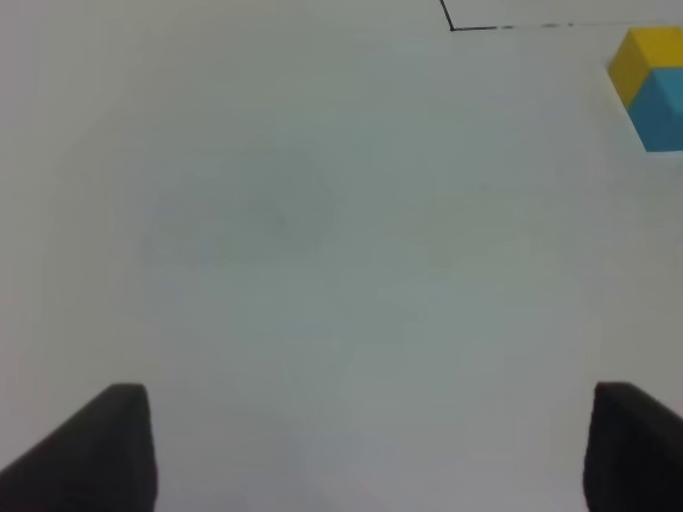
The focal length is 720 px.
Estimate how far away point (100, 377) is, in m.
0.343
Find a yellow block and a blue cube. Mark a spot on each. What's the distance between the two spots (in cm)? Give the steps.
Yellow block: pixel (649, 48), depth ≈ 48.5 cm
Blue cube: pixel (680, 107), depth ≈ 45.2 cm
Difference across the image ≈ 4.6 cm
Depth difference = 48.5 - 45.2 = 3.3 cm
Distance = sqrt(difference across the image^2 + depth difference^2) = sqrt(4.6^2 + 3.3^2) = 5.7 cm
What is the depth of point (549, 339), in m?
0.386
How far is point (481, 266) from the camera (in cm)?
40.8
